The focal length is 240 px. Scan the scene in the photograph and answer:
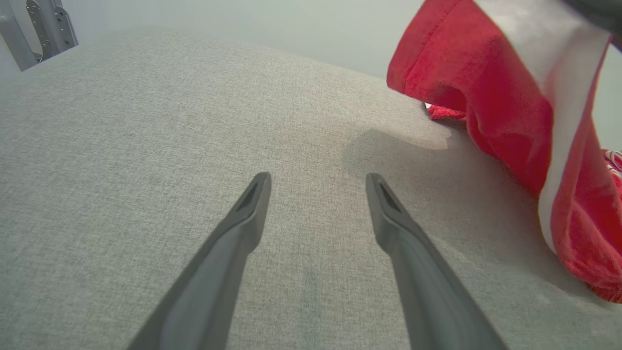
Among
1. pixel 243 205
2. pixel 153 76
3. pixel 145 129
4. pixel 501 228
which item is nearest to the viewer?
pixel 243 205

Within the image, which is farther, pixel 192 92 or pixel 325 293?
pixel 192 92

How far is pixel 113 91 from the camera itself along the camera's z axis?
217 millimetres

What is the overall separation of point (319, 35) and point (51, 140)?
620 millimetres

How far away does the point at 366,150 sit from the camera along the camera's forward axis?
0.240 meters

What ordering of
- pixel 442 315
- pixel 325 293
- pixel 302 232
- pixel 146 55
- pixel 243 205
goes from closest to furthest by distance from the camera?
pixel 442 315
pixel 243 205
pixel 325 293
pixel 302 232
pixel 146 55

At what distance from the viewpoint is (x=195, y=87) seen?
24.8cm

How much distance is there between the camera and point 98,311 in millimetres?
114

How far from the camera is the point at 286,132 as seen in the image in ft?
0.752

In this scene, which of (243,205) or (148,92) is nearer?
(243,205)

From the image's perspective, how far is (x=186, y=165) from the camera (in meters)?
0.178

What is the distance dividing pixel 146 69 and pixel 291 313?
28.4 centimetres

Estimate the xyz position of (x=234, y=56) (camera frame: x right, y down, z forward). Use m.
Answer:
(-0.103, -0.154, 0.325)

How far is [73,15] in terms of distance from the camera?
1.912ft

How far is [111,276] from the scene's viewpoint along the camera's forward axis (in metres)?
0.124

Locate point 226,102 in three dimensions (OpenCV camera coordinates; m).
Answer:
(-0.085, -0.067, 0.240)

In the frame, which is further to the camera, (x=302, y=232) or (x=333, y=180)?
(x=333, y=180)

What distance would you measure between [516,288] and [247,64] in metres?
0.365

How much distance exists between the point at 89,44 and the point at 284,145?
0.290 metres

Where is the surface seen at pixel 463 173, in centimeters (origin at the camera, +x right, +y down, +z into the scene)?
(16.9, 0.6, 25.5)

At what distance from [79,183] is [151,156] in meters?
0.046

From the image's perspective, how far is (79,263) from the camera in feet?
0.406

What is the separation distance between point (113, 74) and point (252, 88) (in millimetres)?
143
